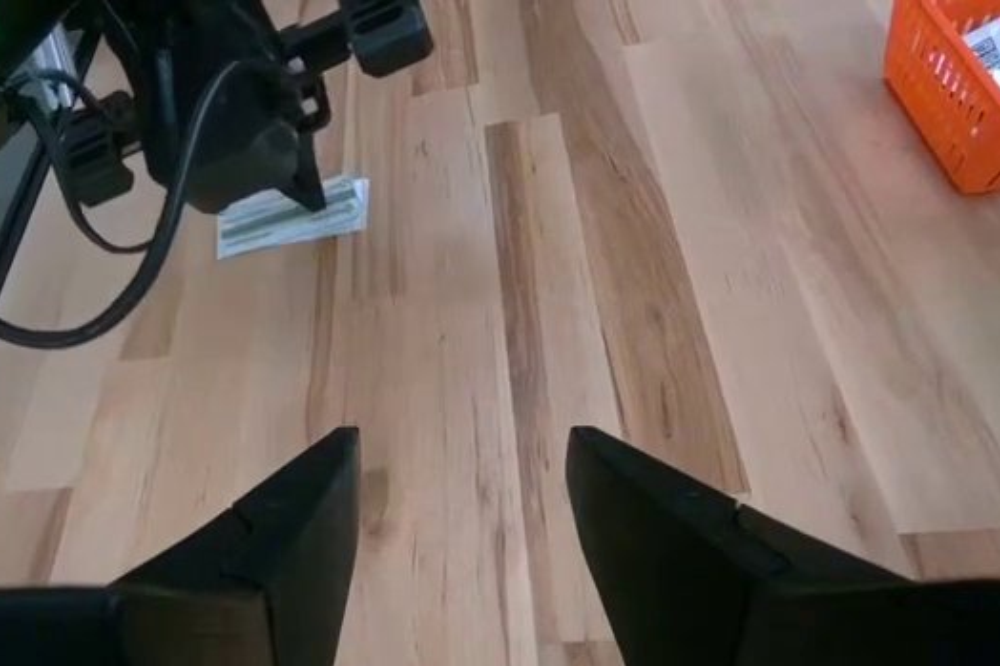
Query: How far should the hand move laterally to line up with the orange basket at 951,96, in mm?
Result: My estimate is 221mm to the right.
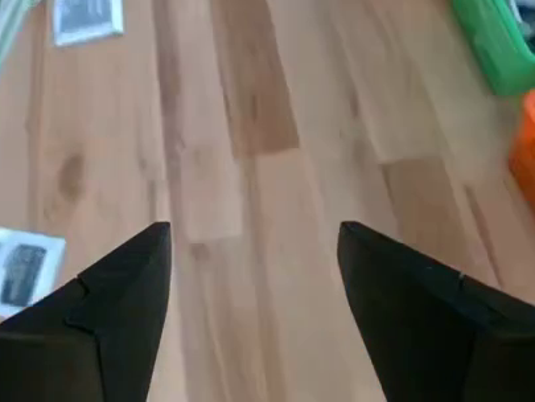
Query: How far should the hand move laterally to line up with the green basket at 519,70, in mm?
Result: My estimate is 149mm to the right.
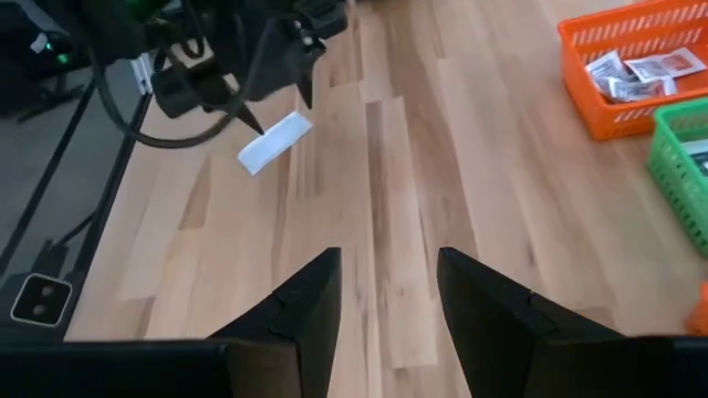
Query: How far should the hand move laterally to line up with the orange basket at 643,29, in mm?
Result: My estimate is 251mm to the right.
